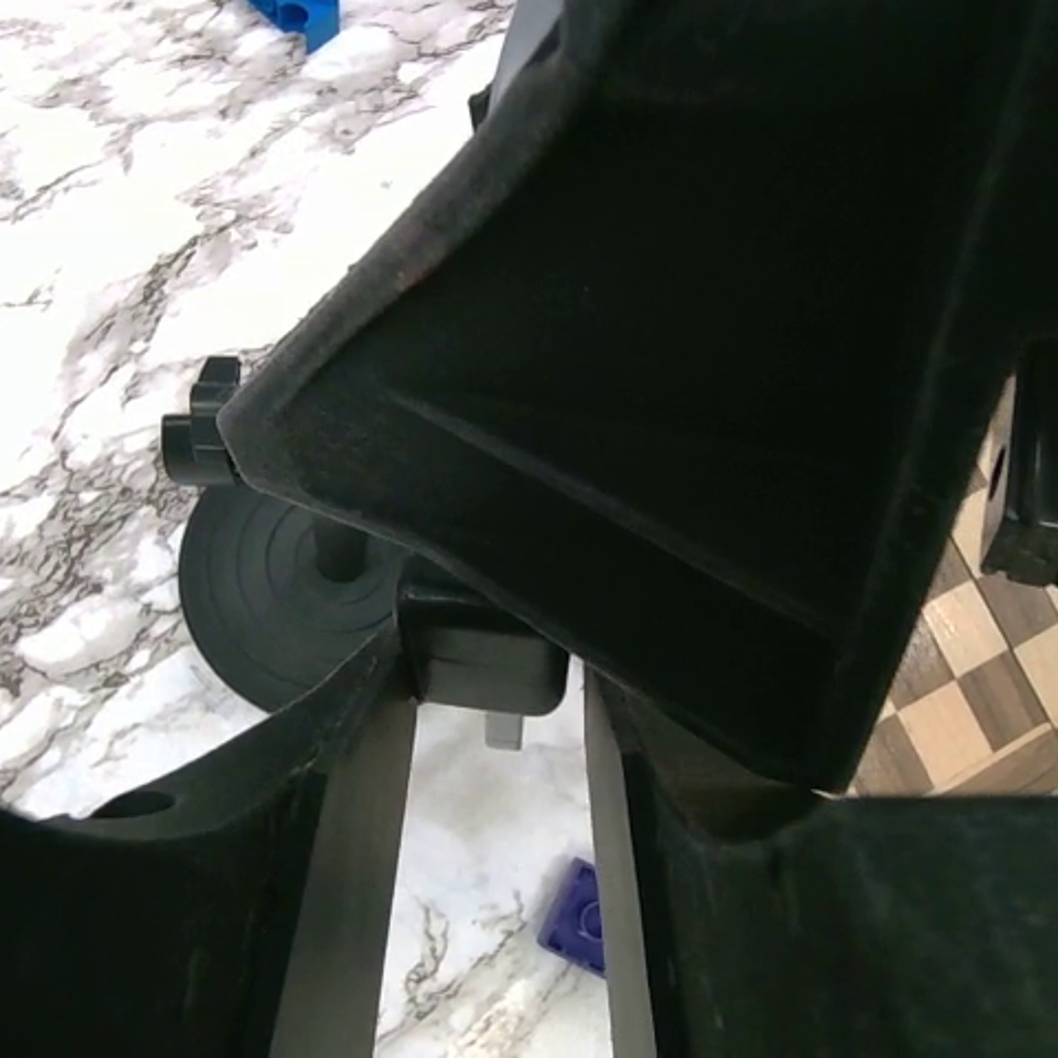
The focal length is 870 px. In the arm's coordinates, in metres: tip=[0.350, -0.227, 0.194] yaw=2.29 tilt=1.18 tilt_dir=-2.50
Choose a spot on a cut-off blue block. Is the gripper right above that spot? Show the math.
Cut-off blue block: pixel (571, 935)
Going straight down, the gripper lands at: (500, 648)
Offset right in the picture ≈ 0.053 m
Offset up in the picture ≈ -0.069 m
Picture right, in the arm's axes = (cos(yaw), sin(yaw)) = (cos(2.29), sin(2.29)) = (-0.659, 0.752)
Picture up, in the arm's axes = (-sin(yaw), cos(yaw)) = (-0.752, -0.659)
Move = offset right × picture right + offset up × picture up = 0.053 × (-0.659, 0.752) + (-0.069) × (-0.752, -0.659) = (0.017, 0.085) m
New position = tip + move = (0.350, -0.227) + (0.017, 0.085) = (0.367, -0.142) m
Distance to move = √(0.017² + 0.085²) = 0.087 m
Lined up (within 0.02 m)? 0.087 ≥ 0.02, so no
